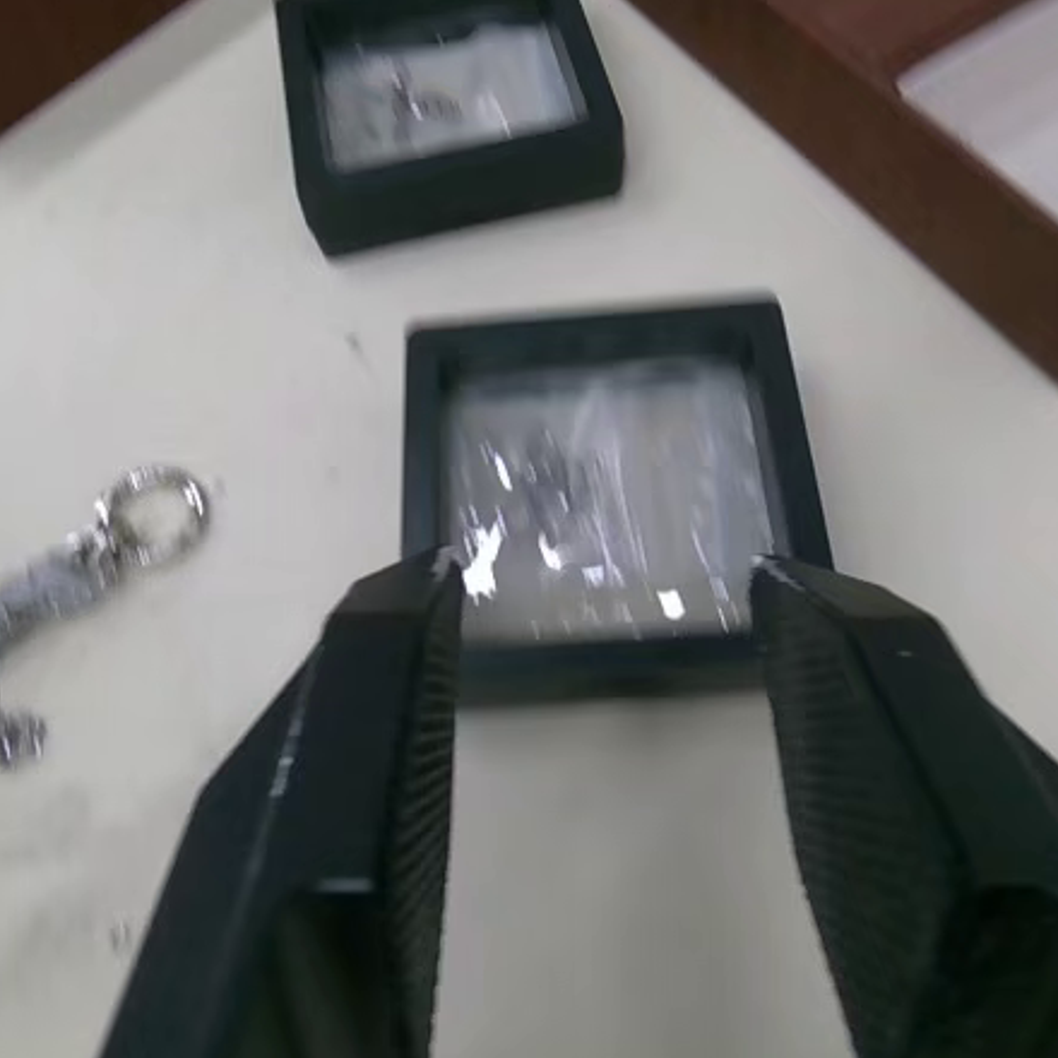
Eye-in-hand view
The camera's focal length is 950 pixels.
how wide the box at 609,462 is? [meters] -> 0.066
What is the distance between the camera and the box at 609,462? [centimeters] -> 16.7
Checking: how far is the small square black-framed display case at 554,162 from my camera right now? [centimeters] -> 18.7
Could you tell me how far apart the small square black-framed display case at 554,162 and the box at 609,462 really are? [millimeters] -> 65
